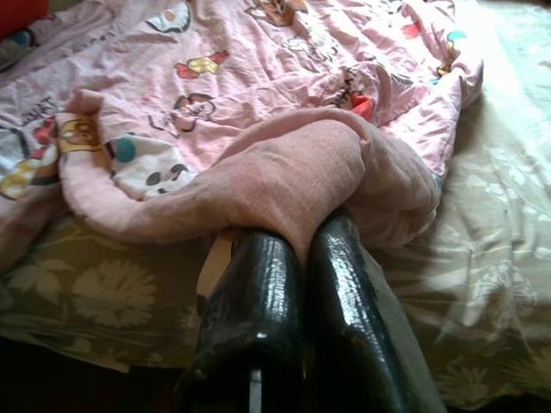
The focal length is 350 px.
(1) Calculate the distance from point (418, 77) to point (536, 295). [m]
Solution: 0.445
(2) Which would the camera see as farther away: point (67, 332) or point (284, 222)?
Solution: point (67, 332)
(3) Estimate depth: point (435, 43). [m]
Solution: 0.731
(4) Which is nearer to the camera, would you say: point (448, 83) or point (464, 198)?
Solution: point (464, 198)
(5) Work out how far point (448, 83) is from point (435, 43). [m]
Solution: 0.201
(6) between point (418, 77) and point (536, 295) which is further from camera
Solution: point (418, 77)
